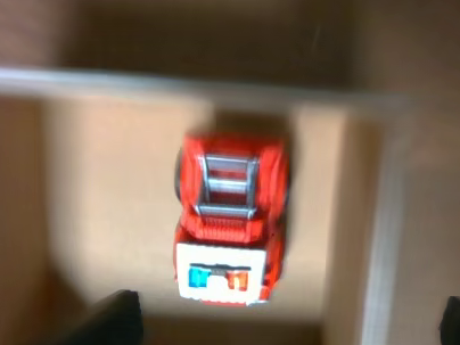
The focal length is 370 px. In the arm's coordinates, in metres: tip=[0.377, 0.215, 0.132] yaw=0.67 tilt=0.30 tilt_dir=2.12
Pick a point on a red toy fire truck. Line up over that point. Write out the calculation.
Red toy fire truck: pixel (232, 167)
Going straight down, the gripper lands at: (278, 215)
Error right in the image ≈ -0.022 m
Error up in the image ≈ 0.035 m
Image right, in the arm's axes = (cos(yaw), sin(yaw)) = (cos(0.67), sin(0.67)) = (0.784, 0.621)
Image up, in the arm's axes = (-sin(yaw), cos(yaw)) = (-0.621, 0.784)
Move = error right · image right + error up · image up = -0.022 · (0.784, 0.621) + 0.035 · (-0.621, 0.784) = (-0.039, 0.014) m
New position = tip + move = (0.377, 0.215) + (-0.039, 0.014) = (0.338, 0.229) m
Length of the move = √((-0.039)² + 0.014²) = 0.041 m
Already lined up (within 0.02 m)? 0.041 ≥ 0.02, so no
